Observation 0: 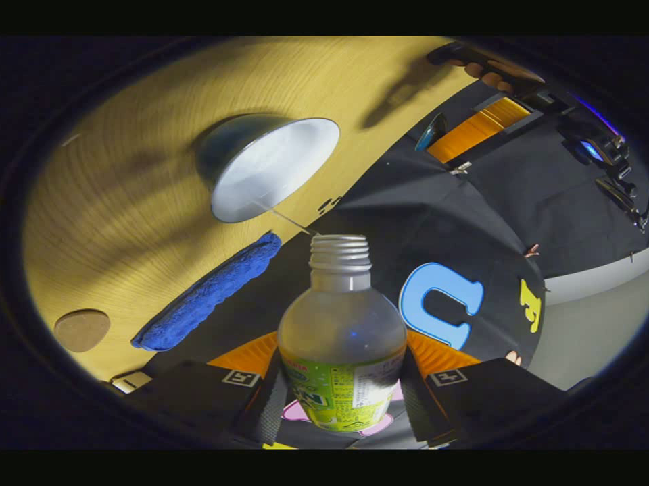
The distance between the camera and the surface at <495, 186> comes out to 482 millimeters.
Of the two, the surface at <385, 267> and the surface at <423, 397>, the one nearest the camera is the surface at <423, 397>.
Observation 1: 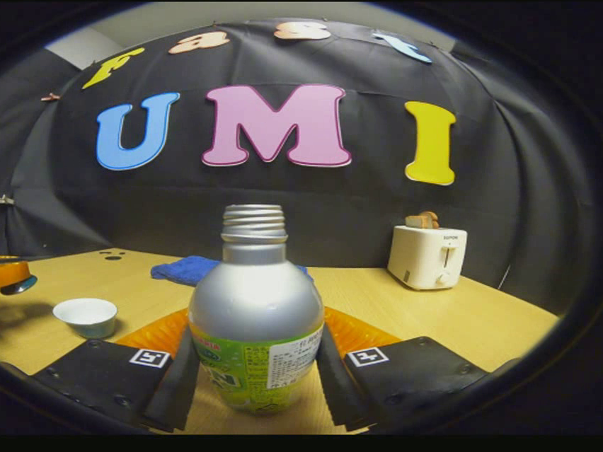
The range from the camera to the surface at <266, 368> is 80 millimeters.
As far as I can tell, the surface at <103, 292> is 288 millimeters from the camera.
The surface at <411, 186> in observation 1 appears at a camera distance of 577 millimeters.
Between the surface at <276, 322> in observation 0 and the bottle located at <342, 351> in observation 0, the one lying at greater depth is the surface at <276, 322> in observation 0.
